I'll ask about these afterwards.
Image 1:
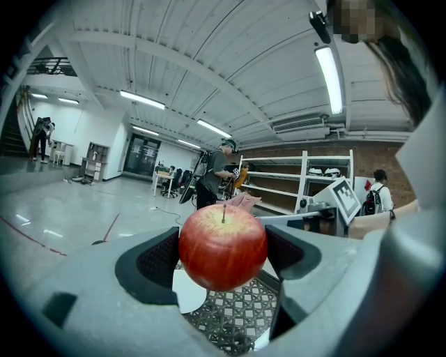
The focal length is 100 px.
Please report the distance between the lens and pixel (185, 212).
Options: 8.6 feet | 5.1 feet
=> 8.6 feet
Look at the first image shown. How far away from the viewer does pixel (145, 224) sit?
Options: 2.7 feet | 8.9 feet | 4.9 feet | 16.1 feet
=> 4.9 feet
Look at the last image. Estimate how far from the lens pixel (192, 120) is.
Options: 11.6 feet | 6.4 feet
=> 11.6 feet
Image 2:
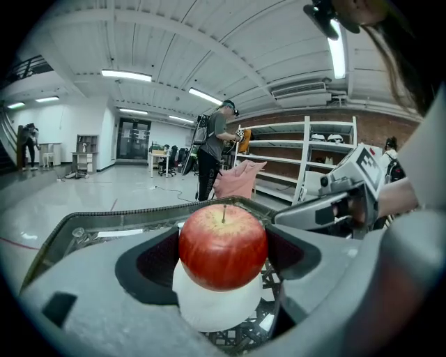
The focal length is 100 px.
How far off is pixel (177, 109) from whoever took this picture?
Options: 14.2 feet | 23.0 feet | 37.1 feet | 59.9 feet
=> 14.2 feet
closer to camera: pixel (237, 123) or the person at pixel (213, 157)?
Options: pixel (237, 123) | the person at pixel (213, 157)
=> the person at pixel (213, 157)
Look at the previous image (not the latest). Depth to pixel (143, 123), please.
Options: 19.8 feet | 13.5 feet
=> 13.5 feet
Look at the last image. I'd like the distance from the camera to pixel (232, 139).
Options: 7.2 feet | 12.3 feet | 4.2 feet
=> 4.2 feet
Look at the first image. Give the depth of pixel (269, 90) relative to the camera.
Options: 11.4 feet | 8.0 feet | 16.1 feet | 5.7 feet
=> 5.7 feet
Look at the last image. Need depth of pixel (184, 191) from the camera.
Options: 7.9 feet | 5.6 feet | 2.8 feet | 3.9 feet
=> 7.9 feet
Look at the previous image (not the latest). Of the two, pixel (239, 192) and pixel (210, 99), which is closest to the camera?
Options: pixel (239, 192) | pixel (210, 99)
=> pixel (210, 99)
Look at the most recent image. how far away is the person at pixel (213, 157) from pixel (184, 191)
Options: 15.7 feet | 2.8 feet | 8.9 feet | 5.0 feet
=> 5.0 feet
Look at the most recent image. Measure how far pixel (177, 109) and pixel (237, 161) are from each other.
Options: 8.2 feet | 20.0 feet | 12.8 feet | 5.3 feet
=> 12.8 feet
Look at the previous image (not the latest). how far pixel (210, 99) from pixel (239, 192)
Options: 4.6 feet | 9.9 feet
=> 9.9 feet
